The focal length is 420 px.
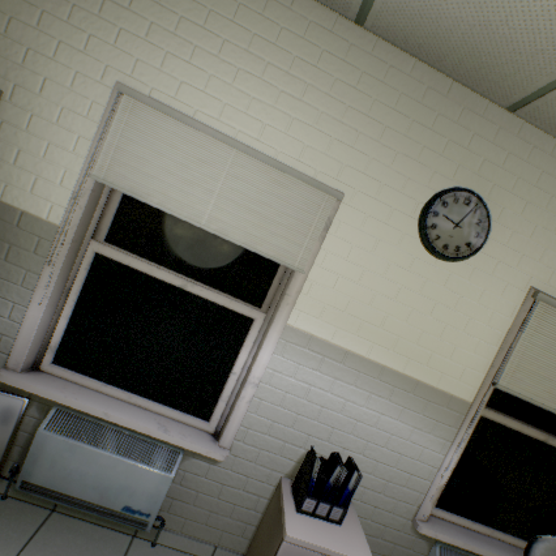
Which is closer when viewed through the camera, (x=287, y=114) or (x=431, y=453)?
(x=287, y=114)

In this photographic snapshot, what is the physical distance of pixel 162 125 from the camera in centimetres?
237

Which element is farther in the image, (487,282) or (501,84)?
(487,282)

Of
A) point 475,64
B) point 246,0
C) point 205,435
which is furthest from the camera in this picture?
point 205,435

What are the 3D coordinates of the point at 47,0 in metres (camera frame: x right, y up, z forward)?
(-1.17, 1.41, 2.37)

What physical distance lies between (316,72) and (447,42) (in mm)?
696

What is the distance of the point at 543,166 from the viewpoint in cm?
252

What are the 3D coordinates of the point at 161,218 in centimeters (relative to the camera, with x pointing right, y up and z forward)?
(-70, 35, 263)

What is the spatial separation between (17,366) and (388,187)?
93.4 inches

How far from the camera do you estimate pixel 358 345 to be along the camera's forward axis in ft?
8.35

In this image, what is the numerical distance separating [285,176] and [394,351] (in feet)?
4.10

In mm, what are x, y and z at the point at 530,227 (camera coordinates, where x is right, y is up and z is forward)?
(1588, 309, 2536)

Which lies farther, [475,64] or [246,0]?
[246,0]

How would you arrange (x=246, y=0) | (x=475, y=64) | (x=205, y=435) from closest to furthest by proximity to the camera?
(x=475, y=64), (x=246, y=0), (x=205, y=435)

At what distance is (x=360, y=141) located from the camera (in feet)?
8.10

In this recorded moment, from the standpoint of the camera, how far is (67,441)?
2386mm

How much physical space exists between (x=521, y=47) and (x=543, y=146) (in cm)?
79

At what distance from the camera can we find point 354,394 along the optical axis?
256cm

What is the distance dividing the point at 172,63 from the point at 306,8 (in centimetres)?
79

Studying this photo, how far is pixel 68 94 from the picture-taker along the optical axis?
7.88 feet

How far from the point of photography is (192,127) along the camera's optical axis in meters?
2.36

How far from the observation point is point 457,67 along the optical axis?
7.59ft

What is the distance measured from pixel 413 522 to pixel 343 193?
7.20 feet
